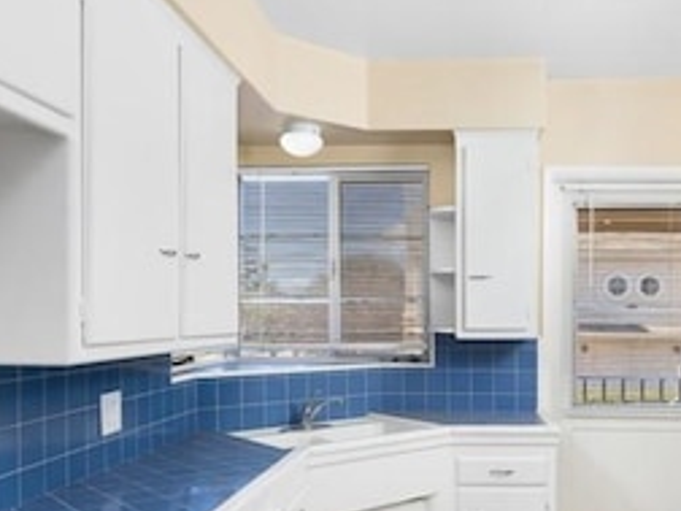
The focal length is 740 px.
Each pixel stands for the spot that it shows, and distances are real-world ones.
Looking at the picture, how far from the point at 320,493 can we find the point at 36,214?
4.67 feet

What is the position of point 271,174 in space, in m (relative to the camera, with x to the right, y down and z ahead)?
(-0.31, -0.36, 3.68)

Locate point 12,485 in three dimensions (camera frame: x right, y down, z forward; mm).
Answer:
(-751, 544, 1749)

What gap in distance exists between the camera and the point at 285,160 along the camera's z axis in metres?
3.66

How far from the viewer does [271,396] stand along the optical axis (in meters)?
3.12

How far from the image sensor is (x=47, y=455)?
1.90 metres

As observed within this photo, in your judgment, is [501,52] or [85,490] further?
[501,52]

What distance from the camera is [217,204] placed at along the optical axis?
92.6 inches

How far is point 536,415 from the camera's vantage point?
10.7 feet

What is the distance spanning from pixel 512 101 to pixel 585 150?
53 centimetres

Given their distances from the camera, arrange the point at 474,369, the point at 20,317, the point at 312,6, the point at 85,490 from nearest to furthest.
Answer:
the point at 20,317, the point at 85,490, the point at 312,6, the point at 474,369

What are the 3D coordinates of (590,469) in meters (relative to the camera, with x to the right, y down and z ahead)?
(1.22, 1.04, 3.35)

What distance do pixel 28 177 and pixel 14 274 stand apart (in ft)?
0.64

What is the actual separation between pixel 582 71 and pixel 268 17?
1445 mm

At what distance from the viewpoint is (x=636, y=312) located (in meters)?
3.45

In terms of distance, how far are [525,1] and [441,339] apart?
5.01 ft

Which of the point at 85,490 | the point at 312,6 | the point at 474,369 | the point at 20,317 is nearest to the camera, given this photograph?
the point at 20,317

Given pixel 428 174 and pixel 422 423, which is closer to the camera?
pixel 422 423

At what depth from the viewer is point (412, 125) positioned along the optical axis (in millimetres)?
3290

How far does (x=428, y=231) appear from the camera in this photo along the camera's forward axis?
3542 mm

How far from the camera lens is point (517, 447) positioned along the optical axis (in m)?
2.87

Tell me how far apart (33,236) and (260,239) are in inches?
83.7

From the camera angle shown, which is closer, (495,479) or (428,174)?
(495,479)
